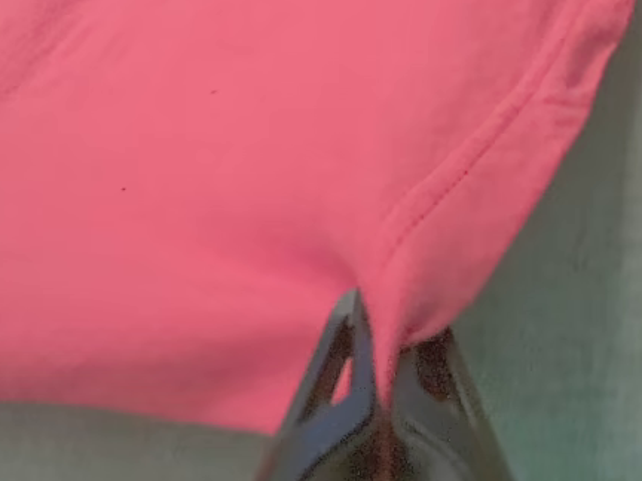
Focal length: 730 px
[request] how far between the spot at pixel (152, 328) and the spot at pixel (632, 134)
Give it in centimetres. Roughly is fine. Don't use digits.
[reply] Thirteen centimetres.
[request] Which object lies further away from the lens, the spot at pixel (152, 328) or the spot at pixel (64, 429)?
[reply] The spot at pixel (64, 429).
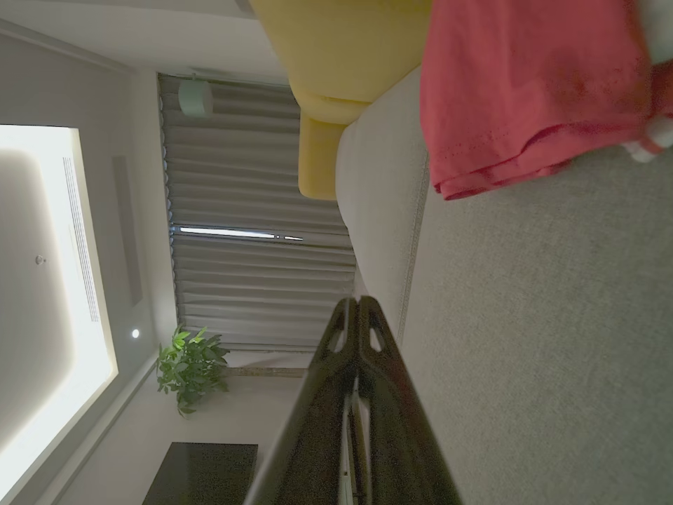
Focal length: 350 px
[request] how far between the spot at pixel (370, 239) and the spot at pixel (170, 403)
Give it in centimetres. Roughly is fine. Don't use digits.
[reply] Three hundred thirty-six centimetres.
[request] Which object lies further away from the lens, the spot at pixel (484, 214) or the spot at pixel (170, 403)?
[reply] The spot at pixel (170, 403).
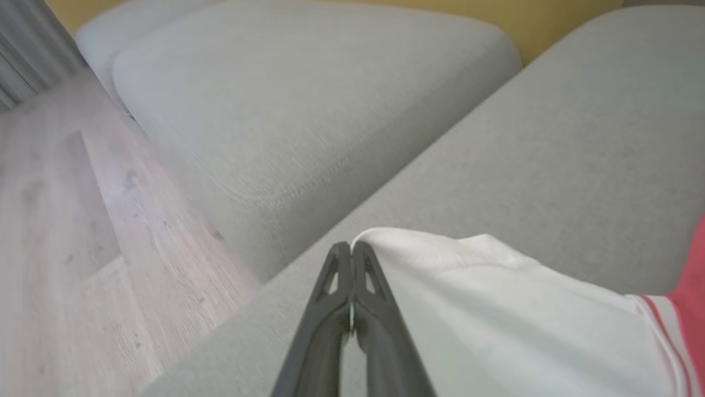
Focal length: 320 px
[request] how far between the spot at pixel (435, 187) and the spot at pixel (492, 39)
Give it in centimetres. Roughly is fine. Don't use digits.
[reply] Thirty-eight centimetres.
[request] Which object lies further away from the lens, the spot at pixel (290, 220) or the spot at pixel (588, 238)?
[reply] The spot at pixel (290, 220).
